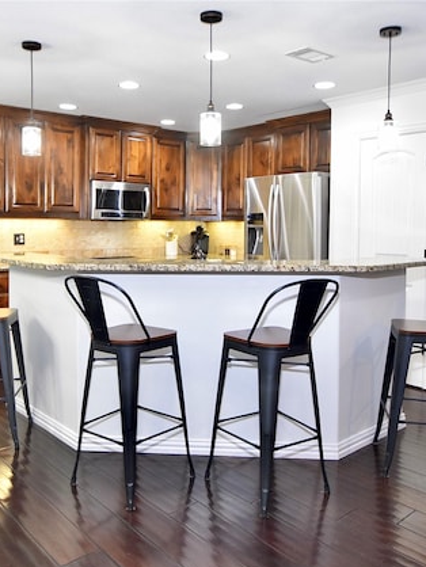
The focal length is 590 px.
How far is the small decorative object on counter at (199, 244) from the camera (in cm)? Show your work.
Endpoints: (200, 224), (198, 259)
Real size ≈ 40.8 cm
Size in the image = √((200 - 198)² + (259 - 224)²) = 35 px
Distance from the camera = focal length × real size / size in the image = 590 × 40.8 / 35 = 687.8 cm
